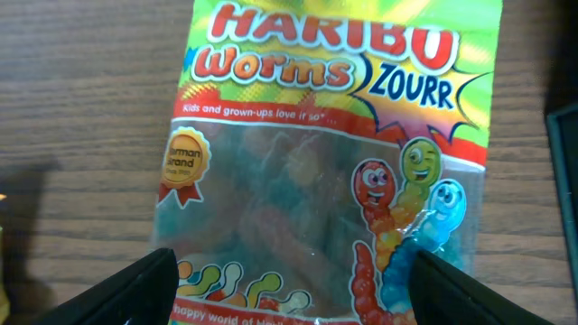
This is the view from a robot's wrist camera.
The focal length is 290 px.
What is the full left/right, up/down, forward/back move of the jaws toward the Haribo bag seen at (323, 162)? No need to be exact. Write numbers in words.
one centimetre right, then two centimetres up, then three centimetres forward
